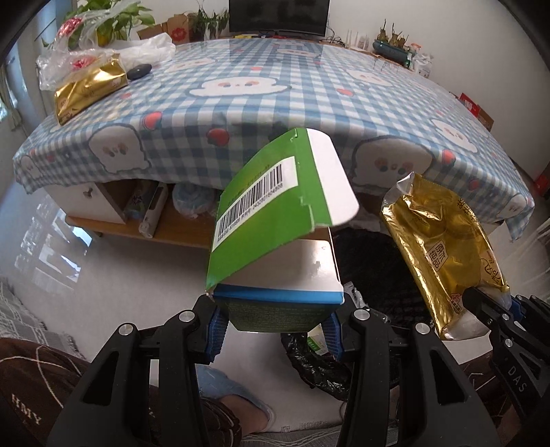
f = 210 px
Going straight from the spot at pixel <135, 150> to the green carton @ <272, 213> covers 24.1 centimeters.
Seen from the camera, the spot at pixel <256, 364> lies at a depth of 43.8 centimeters.
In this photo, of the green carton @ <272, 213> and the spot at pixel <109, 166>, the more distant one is the spot at pixel <109, 166>.
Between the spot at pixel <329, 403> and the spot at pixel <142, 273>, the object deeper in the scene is the spot at pixel <142, 273>.
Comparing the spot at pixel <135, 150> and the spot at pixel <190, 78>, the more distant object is the spot at pixel <190, 78>.
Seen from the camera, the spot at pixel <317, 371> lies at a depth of 22.9 centimeters.
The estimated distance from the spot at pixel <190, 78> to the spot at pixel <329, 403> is 73.3 centimeters.
